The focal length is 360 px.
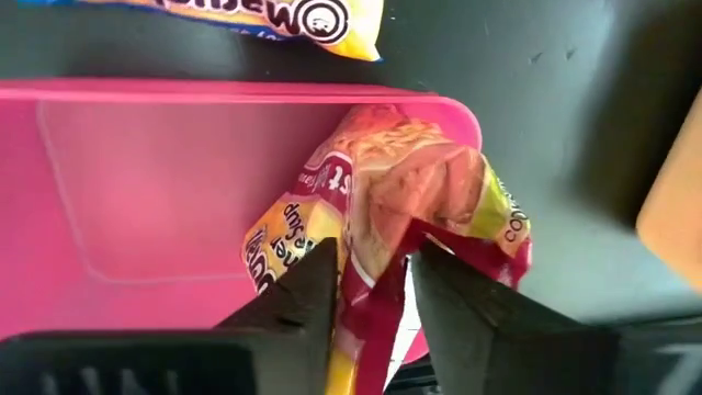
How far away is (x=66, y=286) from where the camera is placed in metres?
0.188

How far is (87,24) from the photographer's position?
0.526 feet

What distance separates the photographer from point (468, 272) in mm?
80

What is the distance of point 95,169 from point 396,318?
0.576 ft

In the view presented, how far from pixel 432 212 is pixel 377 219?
0.014 meters

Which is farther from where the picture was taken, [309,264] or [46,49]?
[46,49]

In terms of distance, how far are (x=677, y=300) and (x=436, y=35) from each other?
1.014 ft

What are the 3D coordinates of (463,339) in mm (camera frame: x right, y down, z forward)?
(23, 29, 71)

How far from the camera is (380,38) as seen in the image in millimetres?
181

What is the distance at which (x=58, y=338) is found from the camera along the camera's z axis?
36mm

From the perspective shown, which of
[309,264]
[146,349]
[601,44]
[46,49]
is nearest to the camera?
[146,349]

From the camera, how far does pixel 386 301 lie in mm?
89

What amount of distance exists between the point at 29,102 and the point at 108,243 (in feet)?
0.260

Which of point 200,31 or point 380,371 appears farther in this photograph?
point 200,31

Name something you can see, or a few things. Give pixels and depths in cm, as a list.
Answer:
- crumpled red-pink plastic ramen packet [383,209]: 9.2 cm
- pink rectangular plastic bin [165,175]: 19.1 cm

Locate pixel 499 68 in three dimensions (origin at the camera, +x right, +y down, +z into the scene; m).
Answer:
(0.083, -0.069, 0.196)

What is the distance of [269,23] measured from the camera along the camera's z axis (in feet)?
0.481

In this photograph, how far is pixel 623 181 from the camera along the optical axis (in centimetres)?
24.1
